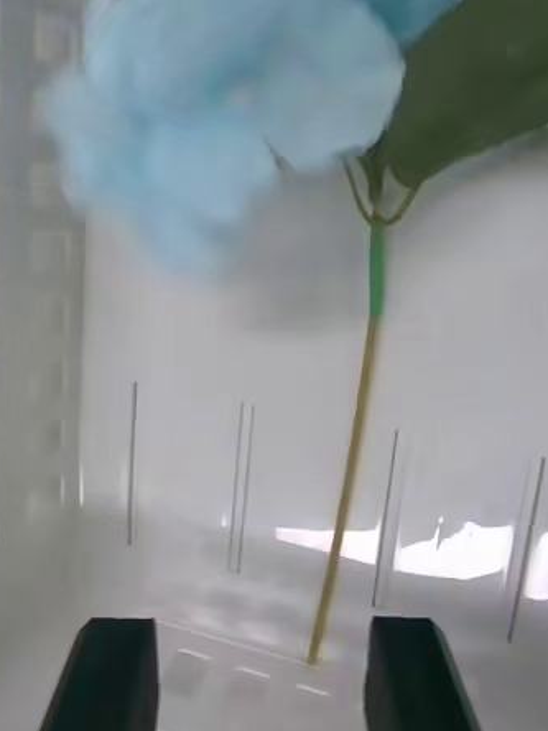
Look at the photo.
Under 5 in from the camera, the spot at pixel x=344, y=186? Nope.
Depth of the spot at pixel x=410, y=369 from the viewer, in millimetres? 237
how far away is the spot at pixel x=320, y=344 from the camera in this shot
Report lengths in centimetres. 24.4
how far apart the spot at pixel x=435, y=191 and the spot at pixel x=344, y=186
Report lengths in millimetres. 32
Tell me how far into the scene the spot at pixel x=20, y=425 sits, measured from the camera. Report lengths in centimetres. 24.8
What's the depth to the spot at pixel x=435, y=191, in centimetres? 21.9
